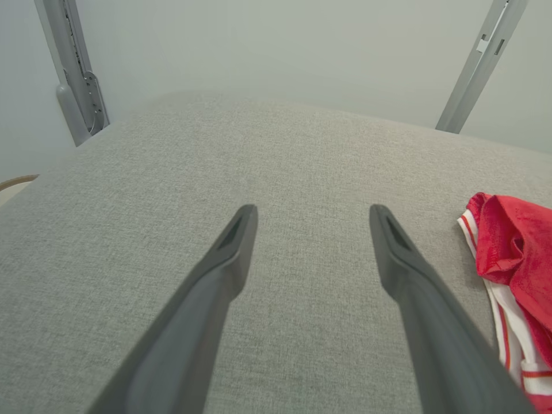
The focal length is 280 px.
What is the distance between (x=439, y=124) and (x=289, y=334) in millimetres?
759

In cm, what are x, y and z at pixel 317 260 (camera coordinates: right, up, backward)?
(3.3, -4.1, -21.7)

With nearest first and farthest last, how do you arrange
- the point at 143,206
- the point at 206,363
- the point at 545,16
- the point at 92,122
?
the point at 206,363 < the point at 143,206 < the point at 545,16 < the point at 92,122

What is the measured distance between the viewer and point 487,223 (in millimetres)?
209

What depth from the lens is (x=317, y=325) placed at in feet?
0.60

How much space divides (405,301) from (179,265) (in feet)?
0.56

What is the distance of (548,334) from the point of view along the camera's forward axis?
0.16 meters

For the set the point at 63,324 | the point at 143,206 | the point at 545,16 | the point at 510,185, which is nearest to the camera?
the point at 63,324

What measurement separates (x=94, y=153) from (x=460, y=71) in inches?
30.08

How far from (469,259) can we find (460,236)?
2.7 centimetres

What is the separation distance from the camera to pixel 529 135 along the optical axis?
68.1 centimetres

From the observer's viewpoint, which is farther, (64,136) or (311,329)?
(64,136)

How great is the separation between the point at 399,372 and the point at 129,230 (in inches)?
8.56

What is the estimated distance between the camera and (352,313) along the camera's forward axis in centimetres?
19.0

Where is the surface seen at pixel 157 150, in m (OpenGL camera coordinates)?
(-0.128, 0.062, -0.315)

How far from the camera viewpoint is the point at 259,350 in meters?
0.17

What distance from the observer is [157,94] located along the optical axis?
0.80 m

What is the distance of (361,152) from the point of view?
337 mm

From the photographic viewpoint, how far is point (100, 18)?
0.68 metres

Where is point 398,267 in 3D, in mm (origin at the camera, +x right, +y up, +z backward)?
(34, -17, -75)

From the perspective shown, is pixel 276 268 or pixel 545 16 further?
pixel 545 16

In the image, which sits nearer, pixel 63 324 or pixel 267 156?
pixel 63 324

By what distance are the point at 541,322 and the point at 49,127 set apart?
35.35 inches
